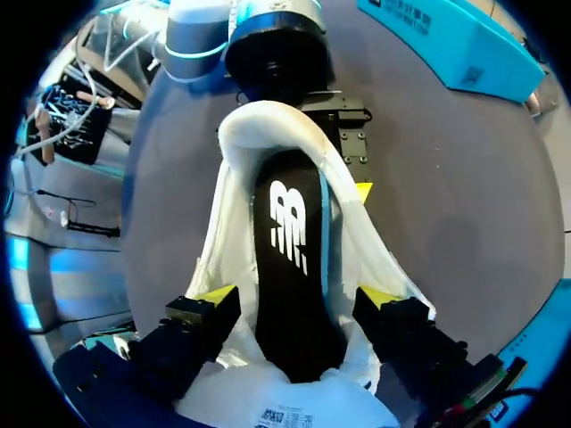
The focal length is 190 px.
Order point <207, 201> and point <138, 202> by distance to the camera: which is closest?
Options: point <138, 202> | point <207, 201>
point <207, 201>
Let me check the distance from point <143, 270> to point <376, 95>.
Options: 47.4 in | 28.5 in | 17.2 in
17.2 in
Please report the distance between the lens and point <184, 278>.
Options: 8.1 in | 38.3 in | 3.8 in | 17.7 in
8.1 in
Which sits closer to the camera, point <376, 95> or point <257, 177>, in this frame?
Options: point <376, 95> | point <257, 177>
point <257, 177>
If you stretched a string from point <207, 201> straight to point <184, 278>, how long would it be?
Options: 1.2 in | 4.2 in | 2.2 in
4.2 in
